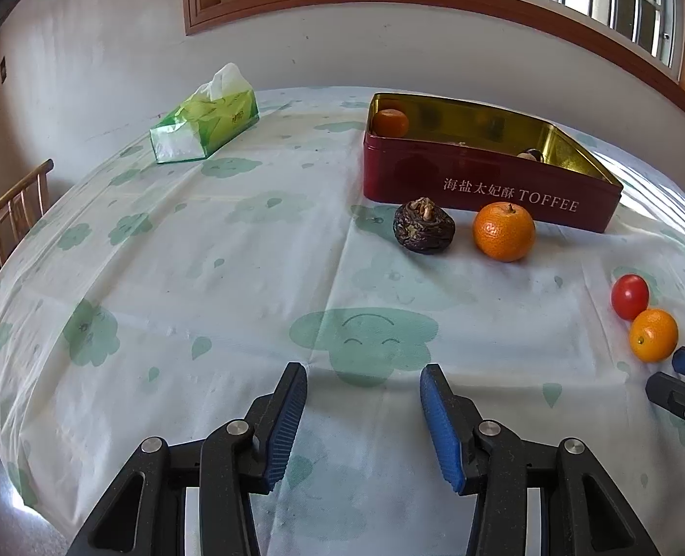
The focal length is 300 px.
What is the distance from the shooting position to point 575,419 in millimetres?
99

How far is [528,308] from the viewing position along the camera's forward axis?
0.482ft

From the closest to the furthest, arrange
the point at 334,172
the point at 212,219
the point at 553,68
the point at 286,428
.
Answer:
the point at 286,428 < the point at 212,219 < the point at 334,172 < the point at 553,68

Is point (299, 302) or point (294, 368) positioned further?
point (299, 302)

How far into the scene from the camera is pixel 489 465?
57 mm

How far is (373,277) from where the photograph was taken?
16.7cm

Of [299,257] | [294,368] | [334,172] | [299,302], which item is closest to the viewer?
[294,368]

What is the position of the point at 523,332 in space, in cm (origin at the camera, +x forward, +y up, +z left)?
(13.6, -2.8, -9.6)

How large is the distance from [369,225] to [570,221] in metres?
0.176

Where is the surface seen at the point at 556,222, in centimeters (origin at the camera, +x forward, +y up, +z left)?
(20.4, 5.0, -17.9)

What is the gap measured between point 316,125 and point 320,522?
0.404m

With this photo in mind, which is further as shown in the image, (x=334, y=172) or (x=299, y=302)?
(x=334, y=172)

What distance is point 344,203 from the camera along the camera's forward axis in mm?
220

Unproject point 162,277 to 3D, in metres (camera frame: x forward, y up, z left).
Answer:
(0.176, 0.002, 0.121)

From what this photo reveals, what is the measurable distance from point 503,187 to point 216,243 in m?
0.211

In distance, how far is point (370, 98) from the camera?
46.8 centimetres

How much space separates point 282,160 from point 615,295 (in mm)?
309

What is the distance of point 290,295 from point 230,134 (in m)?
0.281

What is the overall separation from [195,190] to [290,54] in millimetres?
595

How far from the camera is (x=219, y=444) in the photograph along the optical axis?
0.066 meters

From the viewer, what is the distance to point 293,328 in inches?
5.75

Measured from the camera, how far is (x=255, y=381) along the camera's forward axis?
0.415ft

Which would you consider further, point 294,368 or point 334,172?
point 334,172
